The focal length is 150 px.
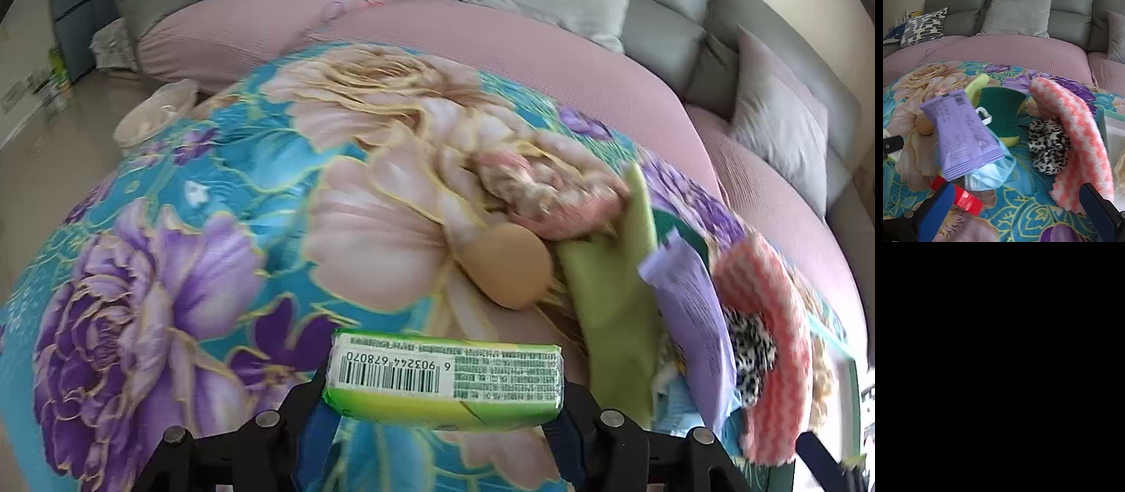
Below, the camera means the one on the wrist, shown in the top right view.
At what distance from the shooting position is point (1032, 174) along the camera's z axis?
0.166 m

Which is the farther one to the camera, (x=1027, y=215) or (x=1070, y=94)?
(x=1070, y=94)

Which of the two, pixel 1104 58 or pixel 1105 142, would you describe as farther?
pixel 1104 58

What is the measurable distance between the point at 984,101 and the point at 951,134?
0.096 metres

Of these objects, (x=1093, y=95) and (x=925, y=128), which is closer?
(x=925, y=128)

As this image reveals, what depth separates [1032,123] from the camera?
0.200 metres

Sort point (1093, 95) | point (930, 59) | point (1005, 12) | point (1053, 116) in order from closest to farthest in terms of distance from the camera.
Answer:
point (1053, 116), point (1093, 95), point (930, 59), point (1005, 12)

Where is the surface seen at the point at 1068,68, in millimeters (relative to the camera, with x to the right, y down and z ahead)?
(195, -170, 415)

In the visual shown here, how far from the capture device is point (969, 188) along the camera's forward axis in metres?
0.148

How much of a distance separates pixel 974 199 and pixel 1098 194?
10.2cm

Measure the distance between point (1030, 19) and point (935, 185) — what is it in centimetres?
84.6

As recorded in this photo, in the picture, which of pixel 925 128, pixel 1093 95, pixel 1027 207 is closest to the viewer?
pixel 1027 207

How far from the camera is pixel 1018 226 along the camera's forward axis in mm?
125

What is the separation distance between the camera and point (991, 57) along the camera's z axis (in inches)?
18.32

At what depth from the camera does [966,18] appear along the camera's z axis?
0.930 meters

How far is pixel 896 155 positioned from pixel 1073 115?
216 millimetres

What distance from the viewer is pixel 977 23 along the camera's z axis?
0.934 metres

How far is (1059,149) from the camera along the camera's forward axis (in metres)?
0.158

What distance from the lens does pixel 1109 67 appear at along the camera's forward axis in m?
0.466

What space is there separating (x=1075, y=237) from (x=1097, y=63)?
0.659 metres

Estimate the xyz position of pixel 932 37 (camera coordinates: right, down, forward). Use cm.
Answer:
(-54.3, -64.6, 90.6)

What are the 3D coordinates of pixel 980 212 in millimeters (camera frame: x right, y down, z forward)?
(-27, 98, 138)

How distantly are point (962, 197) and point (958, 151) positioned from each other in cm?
4.1
